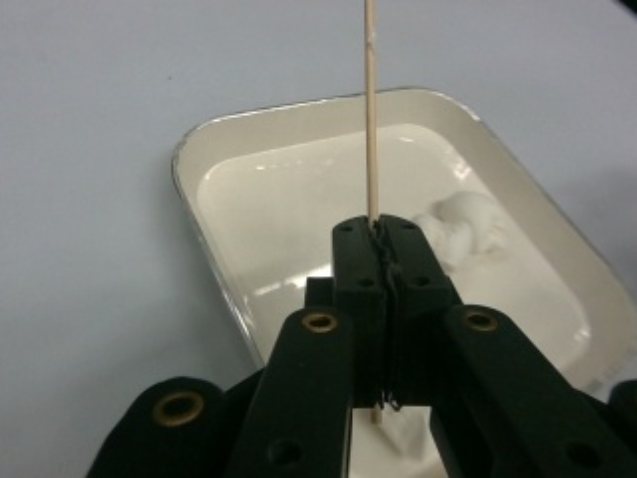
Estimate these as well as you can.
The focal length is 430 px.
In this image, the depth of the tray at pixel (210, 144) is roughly 6.7 in.
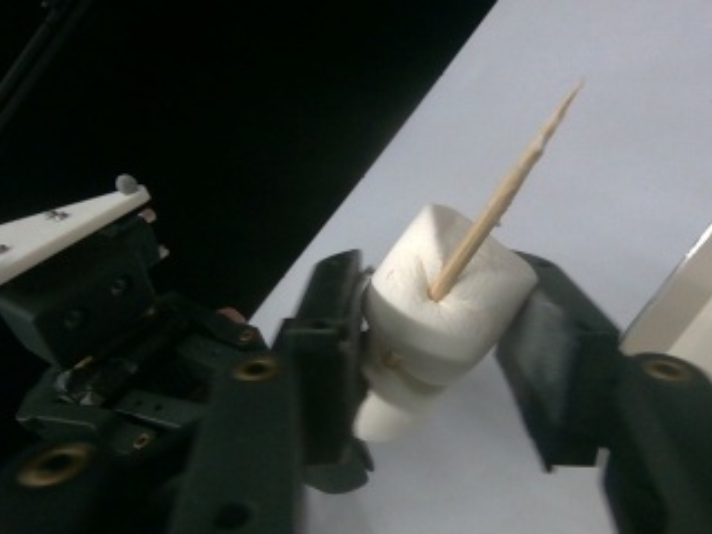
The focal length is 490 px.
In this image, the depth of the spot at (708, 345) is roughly 6.7 in.
